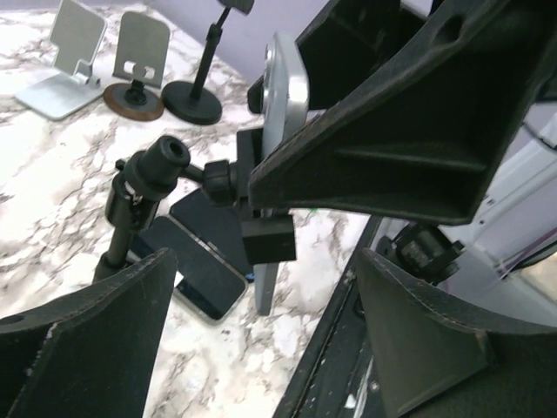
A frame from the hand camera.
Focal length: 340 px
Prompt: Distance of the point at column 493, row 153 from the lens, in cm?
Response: 10.3 cm, roughly.

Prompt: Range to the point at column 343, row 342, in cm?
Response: Maybe 45.7 cm.

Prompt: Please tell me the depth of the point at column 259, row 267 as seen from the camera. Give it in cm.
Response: 18.0 cm, roughly.

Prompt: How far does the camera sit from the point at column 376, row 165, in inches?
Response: That's 4.7 in.

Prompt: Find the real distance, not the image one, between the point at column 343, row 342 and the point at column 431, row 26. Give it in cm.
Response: About 43.1 cm, straight-line.

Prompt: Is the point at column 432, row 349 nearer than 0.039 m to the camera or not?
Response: no

